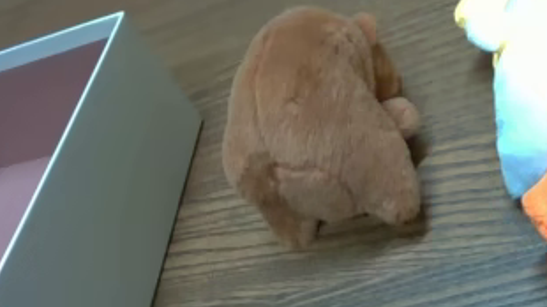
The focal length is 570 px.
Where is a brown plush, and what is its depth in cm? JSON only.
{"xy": [323, 147], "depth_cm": 23.2}
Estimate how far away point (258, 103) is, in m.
0.240
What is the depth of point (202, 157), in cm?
36.0
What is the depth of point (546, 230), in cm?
20.3
